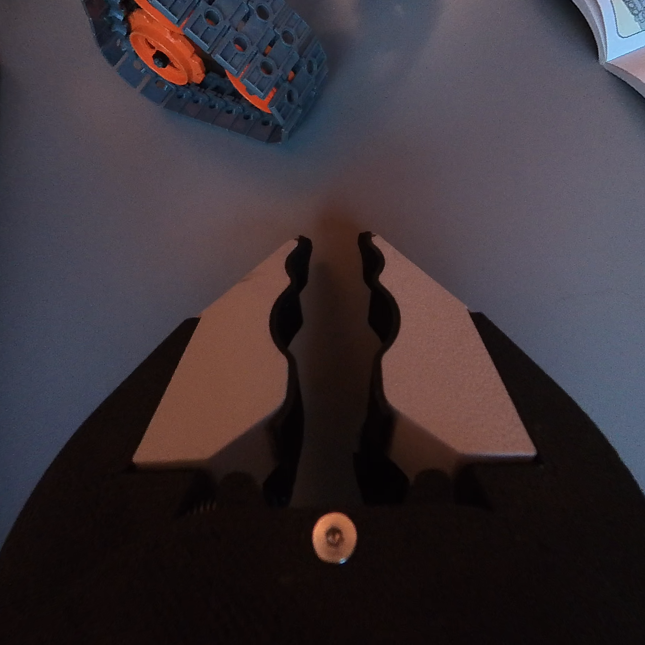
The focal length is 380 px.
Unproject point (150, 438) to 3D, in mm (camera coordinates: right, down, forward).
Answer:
(-30, 19, 72)

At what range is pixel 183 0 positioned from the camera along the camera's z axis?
0.392 ft

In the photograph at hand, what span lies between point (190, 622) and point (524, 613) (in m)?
0.038

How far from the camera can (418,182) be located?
0.153 m

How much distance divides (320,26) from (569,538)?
0.234m

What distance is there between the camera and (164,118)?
20.1 cm

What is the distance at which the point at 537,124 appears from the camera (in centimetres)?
14.3

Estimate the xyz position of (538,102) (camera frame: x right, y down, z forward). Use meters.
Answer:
(0.092, -0.094, 0.144)

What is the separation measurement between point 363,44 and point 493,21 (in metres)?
0.062

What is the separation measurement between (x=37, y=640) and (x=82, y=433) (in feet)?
0.102

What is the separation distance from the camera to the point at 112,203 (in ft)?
0.648

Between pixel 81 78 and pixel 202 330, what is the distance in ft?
0.794

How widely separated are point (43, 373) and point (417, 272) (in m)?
0.177

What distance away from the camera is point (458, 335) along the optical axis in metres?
0.088

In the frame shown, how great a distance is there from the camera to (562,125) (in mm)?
140

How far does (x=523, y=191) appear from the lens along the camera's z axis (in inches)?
5.50

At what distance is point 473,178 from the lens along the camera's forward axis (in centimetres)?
14.6

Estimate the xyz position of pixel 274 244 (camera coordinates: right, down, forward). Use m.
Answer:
(-0.021, -0.037, 0.166)
